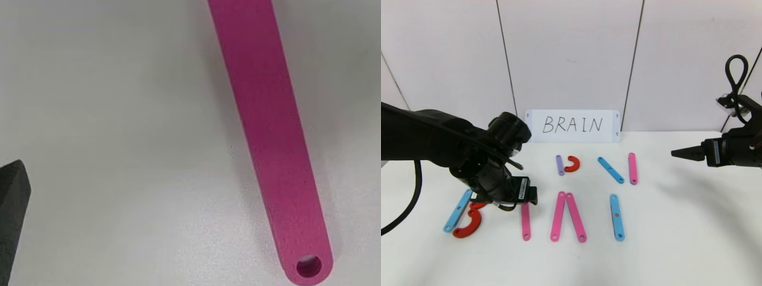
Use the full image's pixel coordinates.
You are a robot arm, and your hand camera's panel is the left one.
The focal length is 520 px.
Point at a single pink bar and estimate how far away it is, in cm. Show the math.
Location: (259, 100)
Edges: (235, 104), (293, 88)
Span in the image = sqrt((293 - 235)**2 + (104 - 88)**2) = 60 px
Real span ~ 1.9 cm
Distance = focal length * real span / span in the image = 520 * 1.9 / 60 = 16.5 cm
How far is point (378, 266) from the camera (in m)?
0.195
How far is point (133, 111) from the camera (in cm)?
16.8
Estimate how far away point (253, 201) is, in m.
0.182
